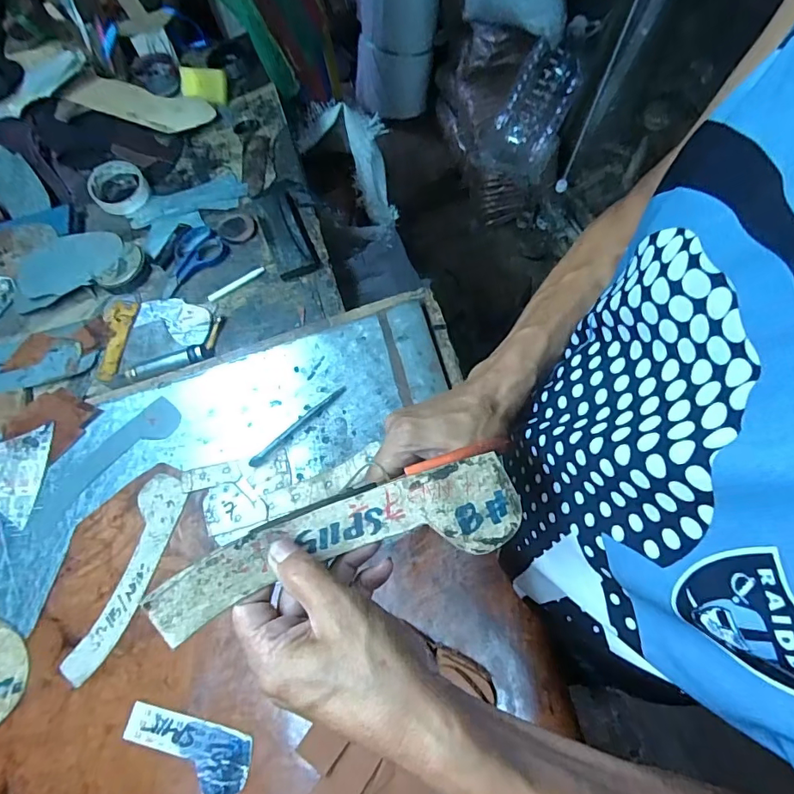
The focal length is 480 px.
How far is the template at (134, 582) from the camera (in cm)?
50.7
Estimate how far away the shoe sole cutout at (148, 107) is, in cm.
82.5
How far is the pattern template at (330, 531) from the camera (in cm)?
27.7
